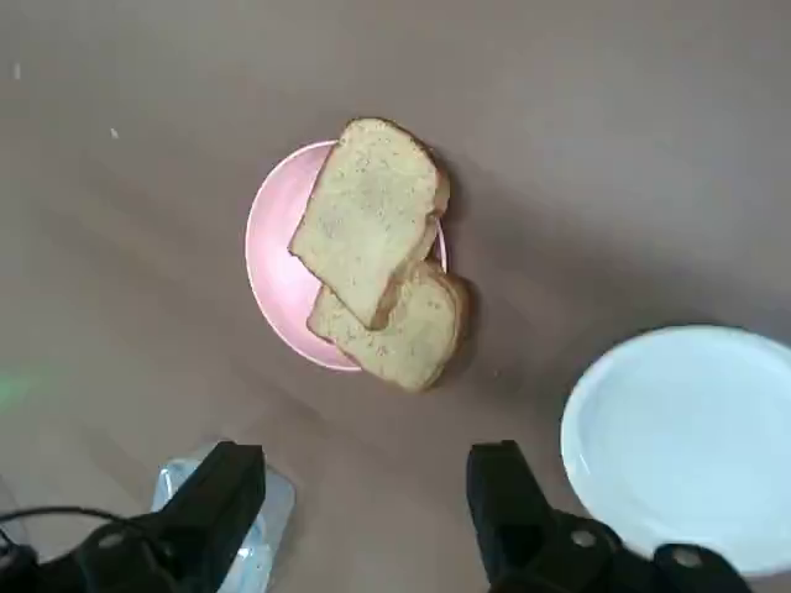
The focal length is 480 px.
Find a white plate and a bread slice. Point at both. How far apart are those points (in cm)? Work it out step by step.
White plate: at (676, 426), depth ≈ 34.6 cm
Bread slice: at (377, 203), depth ≈ 36.4 cm
Gap across the image ≈ 27.5 cm
Depth gap = 36.4 − 34.6 = 1.8 cm
Straight-line distance = √(gap across the image² + depth gap²) = √(27.5² + 1.8²) = 27.6 cm
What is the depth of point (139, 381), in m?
0.597
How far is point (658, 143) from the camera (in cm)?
32.6
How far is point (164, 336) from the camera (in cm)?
56.2
